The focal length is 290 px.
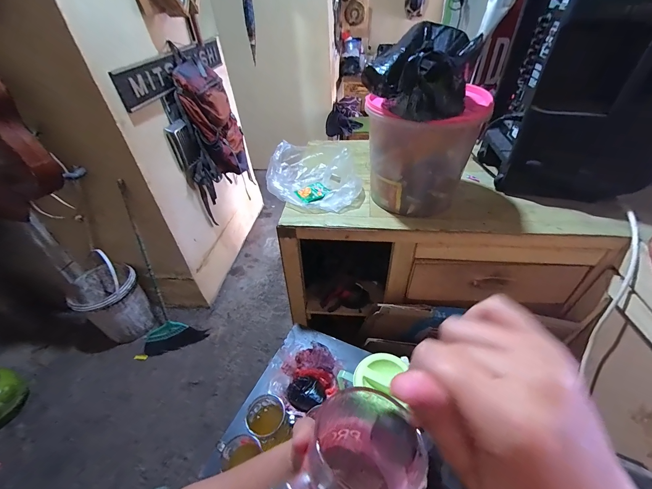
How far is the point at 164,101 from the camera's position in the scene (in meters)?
1.45

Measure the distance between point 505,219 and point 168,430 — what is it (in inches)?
63.91

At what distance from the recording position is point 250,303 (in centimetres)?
188.8

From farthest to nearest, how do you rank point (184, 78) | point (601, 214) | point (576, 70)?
point (184, 78), point (601, 214), point (576, 70)

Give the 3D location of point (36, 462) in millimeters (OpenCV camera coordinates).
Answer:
(-1313, 990, 1320)

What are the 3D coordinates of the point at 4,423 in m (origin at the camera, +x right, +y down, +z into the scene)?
(-1.589, 0.886, 1.438)

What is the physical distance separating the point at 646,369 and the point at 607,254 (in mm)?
245

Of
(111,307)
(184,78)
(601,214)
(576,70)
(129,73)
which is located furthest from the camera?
(111,307)

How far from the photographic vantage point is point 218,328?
174.2 centimetres

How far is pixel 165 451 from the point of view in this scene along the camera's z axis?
4.277 feet

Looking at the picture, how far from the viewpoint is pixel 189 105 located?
4.990ft

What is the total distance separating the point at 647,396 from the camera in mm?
609

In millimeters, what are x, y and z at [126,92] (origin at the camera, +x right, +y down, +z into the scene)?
(-840, -638, 1224)

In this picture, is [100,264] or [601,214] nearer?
[601,214]

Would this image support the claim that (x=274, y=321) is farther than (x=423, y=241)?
Yes

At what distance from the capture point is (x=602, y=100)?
57.0 cm

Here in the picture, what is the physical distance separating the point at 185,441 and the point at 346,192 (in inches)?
55.16

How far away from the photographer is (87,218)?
1.46 m

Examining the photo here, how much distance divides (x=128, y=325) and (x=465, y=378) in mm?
2040

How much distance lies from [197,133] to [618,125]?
1702 millimetres

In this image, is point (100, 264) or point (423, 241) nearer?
point (423, 241)

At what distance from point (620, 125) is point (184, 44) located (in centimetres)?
199.9

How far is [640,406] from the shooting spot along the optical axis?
62.1 centimetres
